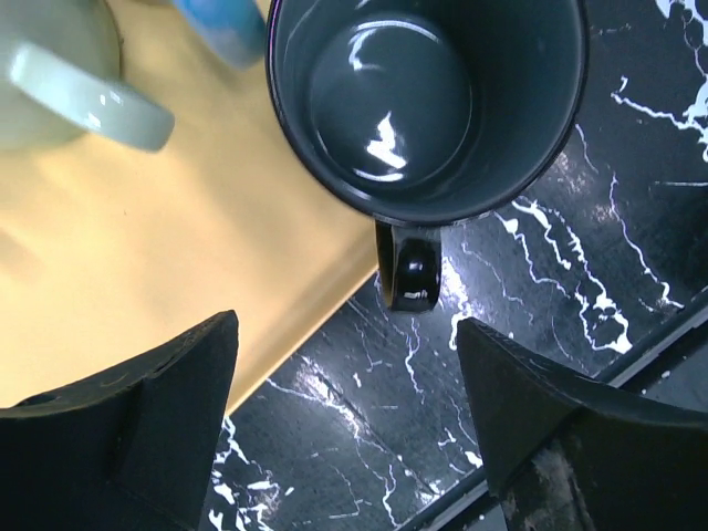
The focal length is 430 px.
[request] With x counting up from the image's left edge, would assigning the pale blue mug located at <229, 24>'s x to the dark grey mug located at <426, 110> by mistake give an x that is too small or too large?
[reply] too small
[request] Pulled directly away from the camera, would the dark grey mug located at <426, 110> lead the way ahead of the cream mug located at <62, 87>?
[reply] yes
[request] If you stood beside the camera facing the same way as the lens, which side is the pale blue mug located at <229, 24> on, right or left?
[reply] left
